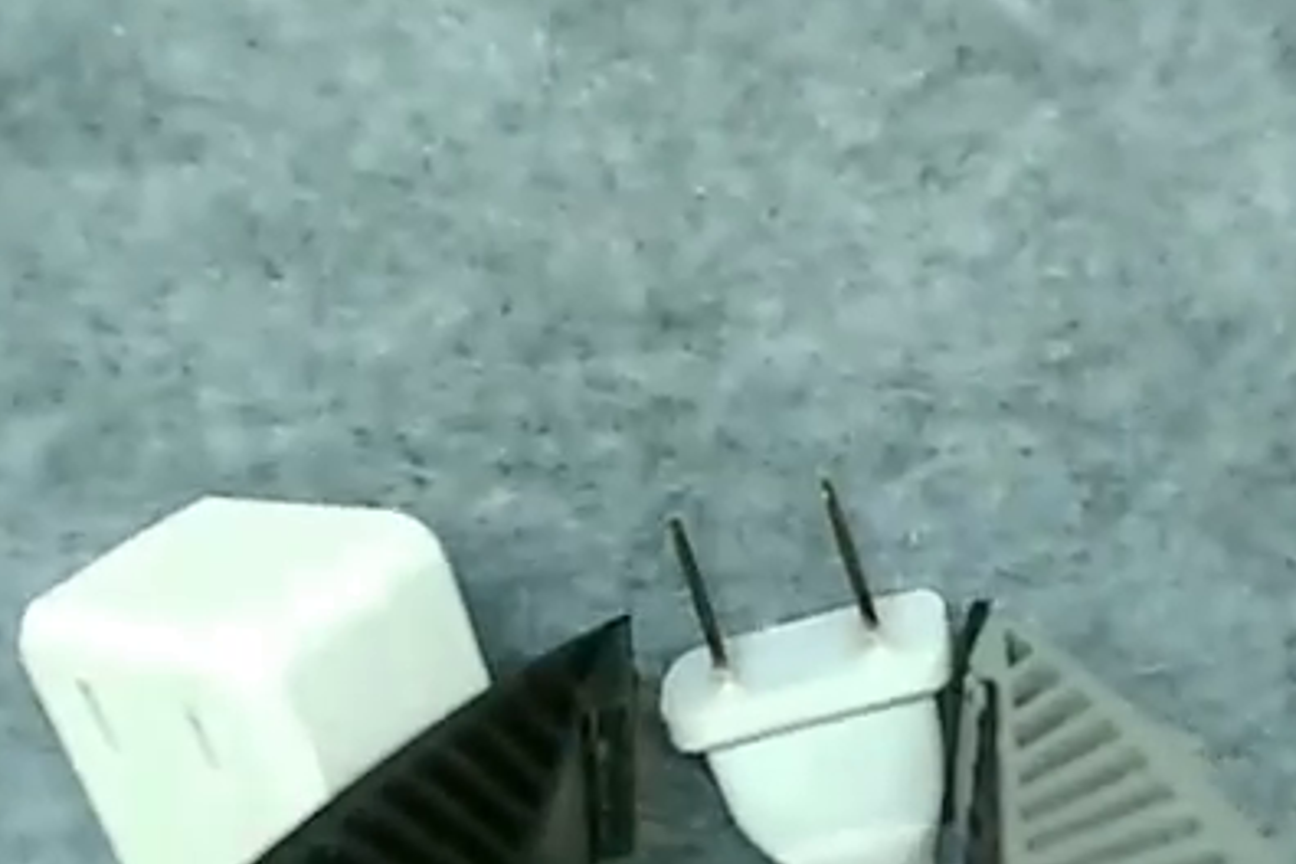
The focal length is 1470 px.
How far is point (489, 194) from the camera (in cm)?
11.7
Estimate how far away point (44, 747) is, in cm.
13.3
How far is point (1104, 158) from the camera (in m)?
0.12
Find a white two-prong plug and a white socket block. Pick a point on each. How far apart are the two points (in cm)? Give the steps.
White two-prong plug: at (823, 747), depth: about 11.9 cm
White socket block: at (243, 666), depth: about 10.4 cm
Offset across the image: about 4.3 cm
Depth offset = 11.9 - 10.4 = 1.5 cm
Straight-line distance = sqrt(offset across the image^2 + depth offset^2) = sqrt(4.3^2 + 1.5^2) = 4.6 cm
